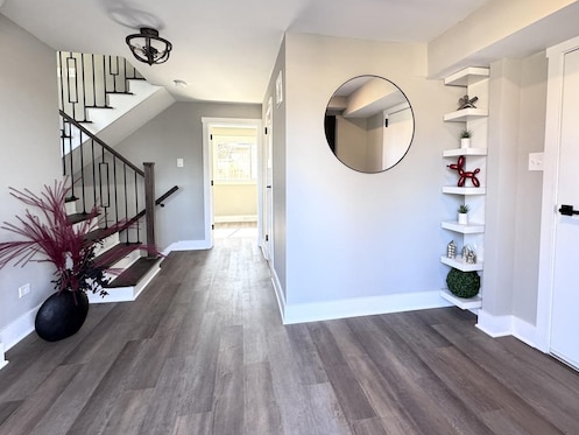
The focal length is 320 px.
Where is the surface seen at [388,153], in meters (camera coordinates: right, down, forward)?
(0.84, -0.55, 2.59)

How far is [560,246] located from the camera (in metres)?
1.94

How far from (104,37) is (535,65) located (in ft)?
10.7

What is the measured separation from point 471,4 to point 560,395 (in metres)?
2.38

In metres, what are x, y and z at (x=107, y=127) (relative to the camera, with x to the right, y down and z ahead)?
(-2.19, -1.11, 4.01)

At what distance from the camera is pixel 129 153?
15.8ft

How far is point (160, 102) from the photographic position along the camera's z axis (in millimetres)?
4439

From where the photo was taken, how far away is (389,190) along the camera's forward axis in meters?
2.63

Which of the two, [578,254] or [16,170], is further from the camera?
[16,170]

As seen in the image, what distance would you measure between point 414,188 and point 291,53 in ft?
4.91

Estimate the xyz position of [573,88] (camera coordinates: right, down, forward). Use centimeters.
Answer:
(176, -80, 176)

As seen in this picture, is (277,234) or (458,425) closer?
(458,425)

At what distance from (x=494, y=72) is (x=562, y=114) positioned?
0.57 meters

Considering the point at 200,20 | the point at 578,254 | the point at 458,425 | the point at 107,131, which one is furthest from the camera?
the point at 107,131

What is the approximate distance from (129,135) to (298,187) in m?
3.41

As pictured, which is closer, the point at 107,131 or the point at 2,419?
the point at 2,419

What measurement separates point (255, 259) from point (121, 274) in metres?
1.62

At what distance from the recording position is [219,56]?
2906 mm

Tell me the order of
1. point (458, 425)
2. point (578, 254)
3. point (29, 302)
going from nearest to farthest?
point (458, 425) < point (578, 254) < point (29, 302)

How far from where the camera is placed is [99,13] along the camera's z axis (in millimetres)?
2174

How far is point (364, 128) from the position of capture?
2.53 meters

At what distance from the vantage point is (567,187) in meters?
1.86

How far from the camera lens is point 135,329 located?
2.64m
